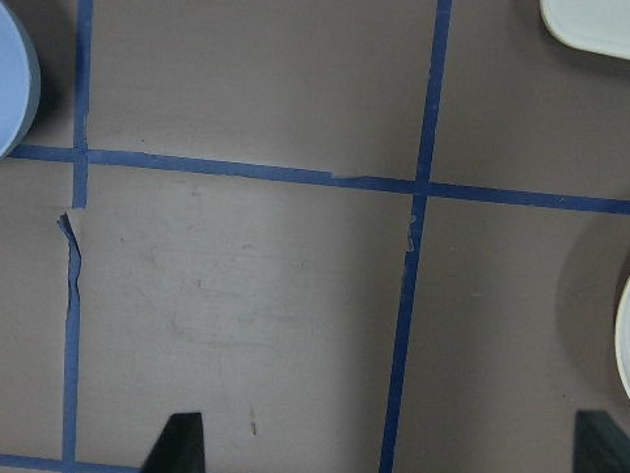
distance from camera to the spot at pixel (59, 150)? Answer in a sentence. The spot at pixel (59, 150) has a depth from the camera of 42.6 cm.
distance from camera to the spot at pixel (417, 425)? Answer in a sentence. The spot at pixel (417, 425) has a depth from the camera of 46.2 cm.
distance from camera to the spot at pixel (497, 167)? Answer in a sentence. The spot at pixel (497, 167) has a depth from the camera of 42.2 cm.
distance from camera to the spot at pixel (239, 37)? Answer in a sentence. The spot at pixel (239, 37) has a depth from the camera of 40.8 cm.
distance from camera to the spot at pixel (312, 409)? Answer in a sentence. The spot at pixel (312, 409) has a depth from the camera of 46.1 cm.
